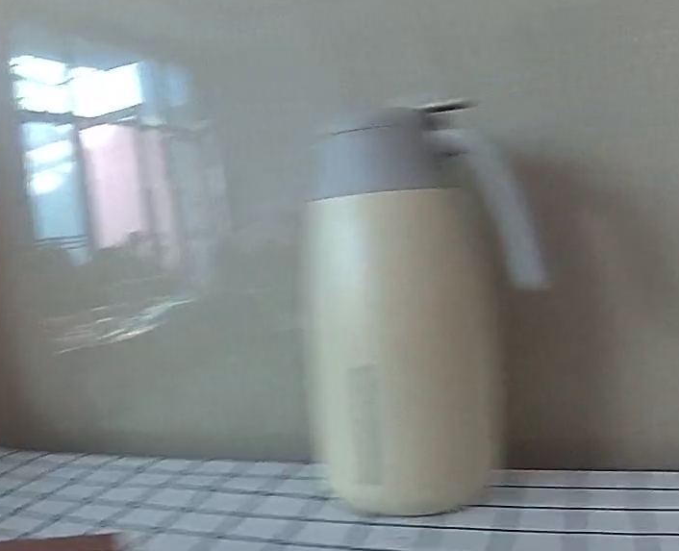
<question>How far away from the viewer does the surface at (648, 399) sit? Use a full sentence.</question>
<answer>The camera's distance to the surface at (648, 399) comes out to 54.2 centimetres.</answer>
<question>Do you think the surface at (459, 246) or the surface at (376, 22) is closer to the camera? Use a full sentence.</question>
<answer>Comparing the surface at (459, 246) with the surface at (376, 22), the nearer to the camera is the surface at (459, 246).</answer>
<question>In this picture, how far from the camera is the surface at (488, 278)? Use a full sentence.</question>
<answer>From where the picture was taken, the surface at (488, 278) is about 49.9 centimetres away.</answer>
